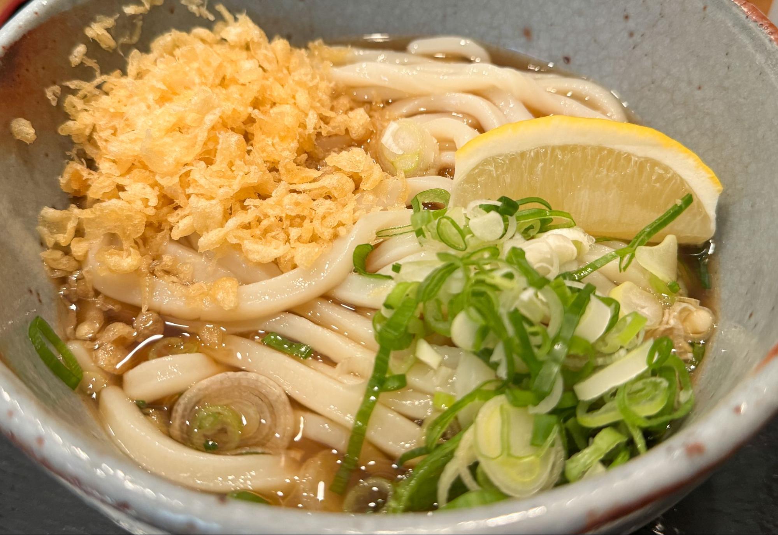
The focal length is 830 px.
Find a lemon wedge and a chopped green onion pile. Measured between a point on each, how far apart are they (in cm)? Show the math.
Lemon wedge: pixel (591, 174), depth ≈ 19.5 cm
Chopped green onion pile: pixel (518, 358), depth ≈ 16.1 cm
Gap in the image plane ≈ 4.6 cm
Depth gap = 19.5 - 16.1 = 3.4 cm
Distance = √(gap in the image plane² + depth gap²) = √(4.6² + 3.4²) = 5.7 cm
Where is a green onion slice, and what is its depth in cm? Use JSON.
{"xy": [423, 474], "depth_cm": 16.3}
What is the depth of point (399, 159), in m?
0.223
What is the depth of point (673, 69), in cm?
22.9
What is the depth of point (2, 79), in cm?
20.0
